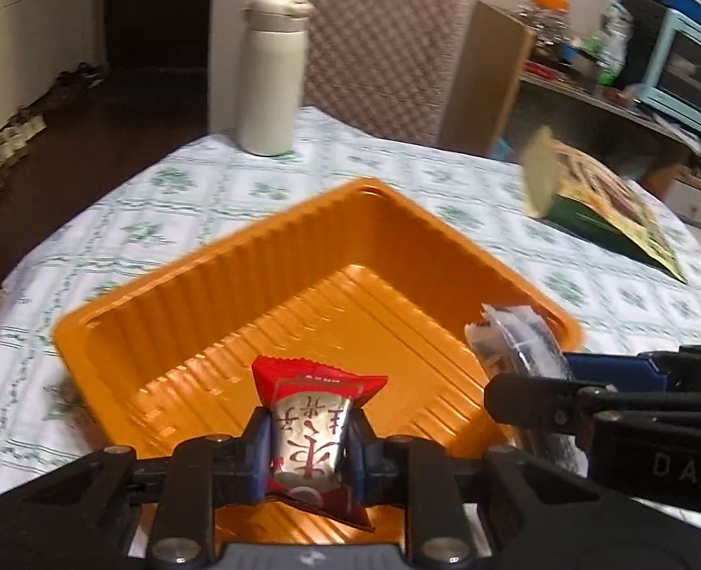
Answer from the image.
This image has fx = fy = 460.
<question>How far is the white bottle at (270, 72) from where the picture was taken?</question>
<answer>44.2 centimeters.</answer>
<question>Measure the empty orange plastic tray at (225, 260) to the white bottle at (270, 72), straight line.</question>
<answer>25.9 centimeters.</answer>
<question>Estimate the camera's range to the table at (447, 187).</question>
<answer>52.6 centimeters.</answer>
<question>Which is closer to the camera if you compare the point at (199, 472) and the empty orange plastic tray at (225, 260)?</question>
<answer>The point at (199, 472).</answer>
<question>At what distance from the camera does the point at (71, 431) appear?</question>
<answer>23.7 centimeters.</answer>
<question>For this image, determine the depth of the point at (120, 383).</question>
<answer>25.0 centimeters.</answer>
